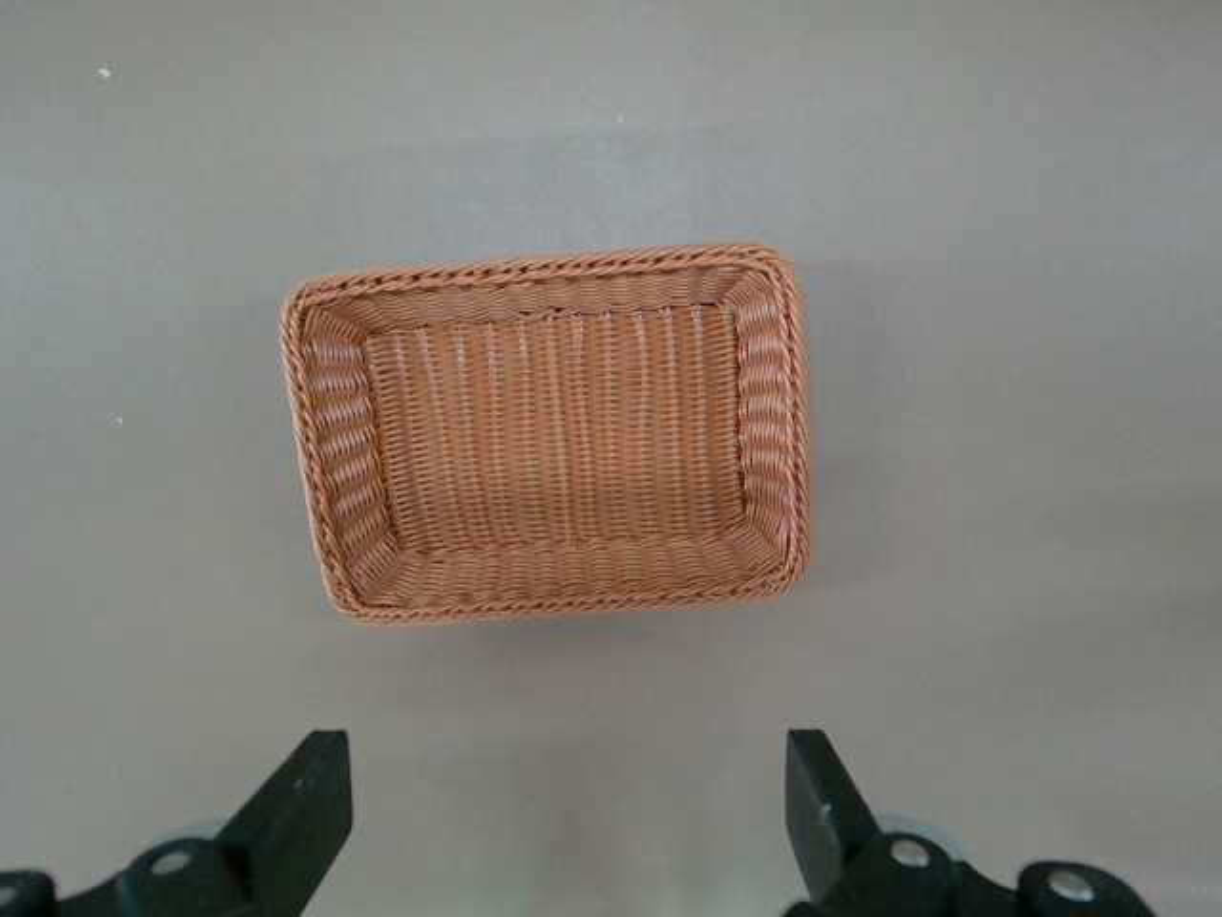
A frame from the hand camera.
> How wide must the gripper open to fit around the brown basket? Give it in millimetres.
235mm.
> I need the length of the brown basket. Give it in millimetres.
332mm.
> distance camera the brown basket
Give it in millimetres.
548mm.
